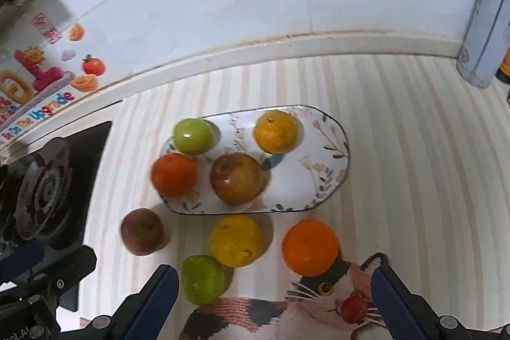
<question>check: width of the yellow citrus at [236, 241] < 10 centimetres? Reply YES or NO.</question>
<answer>YES</answer>
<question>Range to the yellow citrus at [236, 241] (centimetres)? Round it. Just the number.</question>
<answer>27</answer>
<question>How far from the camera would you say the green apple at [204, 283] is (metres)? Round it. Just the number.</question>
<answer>0.27</answer>
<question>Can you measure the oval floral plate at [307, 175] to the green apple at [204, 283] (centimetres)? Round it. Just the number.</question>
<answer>19</answer>
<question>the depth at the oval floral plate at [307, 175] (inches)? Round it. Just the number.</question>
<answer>13</answer>
